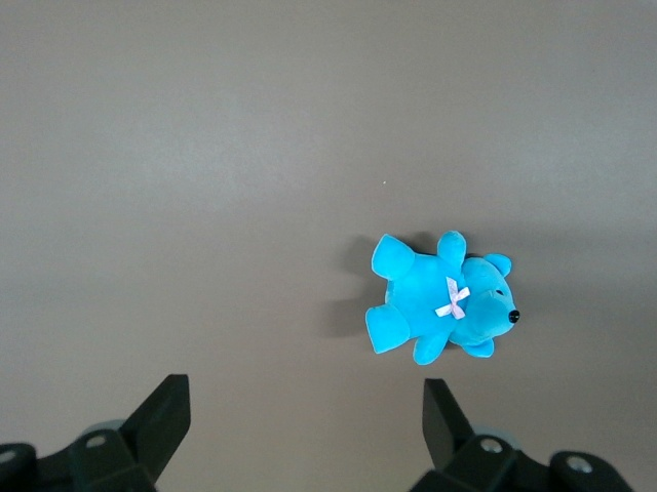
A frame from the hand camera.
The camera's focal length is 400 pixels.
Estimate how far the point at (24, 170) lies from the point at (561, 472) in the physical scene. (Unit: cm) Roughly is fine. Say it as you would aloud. Sixty-eight centimetres.
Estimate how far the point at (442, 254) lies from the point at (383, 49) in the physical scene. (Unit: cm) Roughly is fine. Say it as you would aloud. Twenty-seven centimetres.
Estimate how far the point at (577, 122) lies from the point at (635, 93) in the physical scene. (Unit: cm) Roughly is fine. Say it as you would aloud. Eight centimetres.
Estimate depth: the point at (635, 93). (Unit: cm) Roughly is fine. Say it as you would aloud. Fifty centimetres.
